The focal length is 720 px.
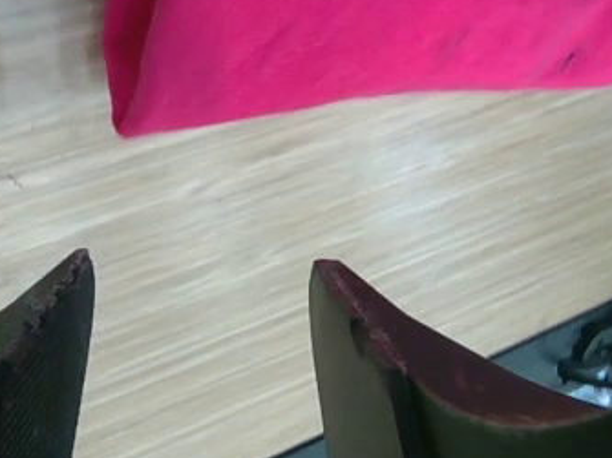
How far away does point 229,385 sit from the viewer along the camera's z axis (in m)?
0.318

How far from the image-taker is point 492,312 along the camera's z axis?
1.340 feet

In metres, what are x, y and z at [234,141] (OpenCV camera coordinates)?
(-0.022, -0.027, 0.218)

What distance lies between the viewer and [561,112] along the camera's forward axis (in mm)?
303

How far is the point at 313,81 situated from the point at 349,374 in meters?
0.094

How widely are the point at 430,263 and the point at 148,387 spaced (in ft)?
0.449

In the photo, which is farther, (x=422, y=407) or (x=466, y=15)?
(x=466, y=15)

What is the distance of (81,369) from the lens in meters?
0.135

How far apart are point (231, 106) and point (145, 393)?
155 millimetres

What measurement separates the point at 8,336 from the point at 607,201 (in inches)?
13.75

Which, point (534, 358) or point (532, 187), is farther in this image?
point (534, 358)

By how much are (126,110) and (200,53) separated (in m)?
0.025

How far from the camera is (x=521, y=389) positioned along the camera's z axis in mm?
82

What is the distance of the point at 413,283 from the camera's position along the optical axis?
34.0 centimetres

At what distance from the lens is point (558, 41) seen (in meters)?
0.219

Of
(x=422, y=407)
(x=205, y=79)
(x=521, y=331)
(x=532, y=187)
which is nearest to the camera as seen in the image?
(x=422, y=407)

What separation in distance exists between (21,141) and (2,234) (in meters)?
0.032

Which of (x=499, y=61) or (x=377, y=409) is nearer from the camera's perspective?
(x=377, y=409)

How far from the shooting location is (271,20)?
0.530ft

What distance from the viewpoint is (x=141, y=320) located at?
0.254 meters

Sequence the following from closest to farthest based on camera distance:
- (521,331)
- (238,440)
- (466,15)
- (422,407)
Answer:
(422,407)
(466,15)
(238,440)
(521,331)

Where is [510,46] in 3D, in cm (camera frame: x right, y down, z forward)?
(5.8, -5.2, 20.9)

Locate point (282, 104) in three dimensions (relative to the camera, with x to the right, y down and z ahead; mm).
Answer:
(-6, -32, 185)
